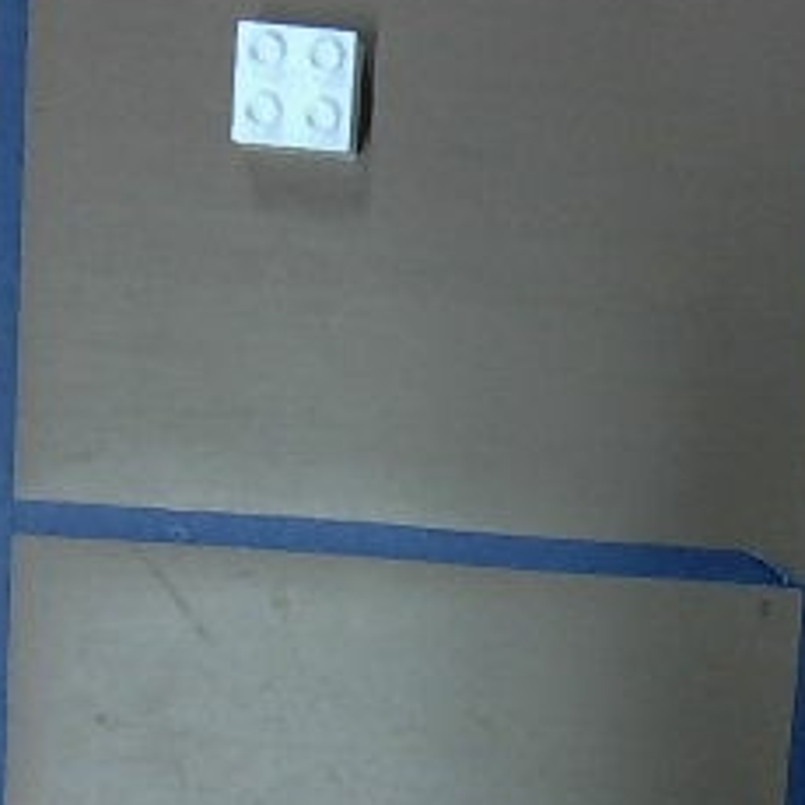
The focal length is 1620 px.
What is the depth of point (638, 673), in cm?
48.2
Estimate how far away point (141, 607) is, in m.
0.476
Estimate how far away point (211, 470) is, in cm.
47.2
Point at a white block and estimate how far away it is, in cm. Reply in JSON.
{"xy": [292, 71], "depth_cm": 44.2}
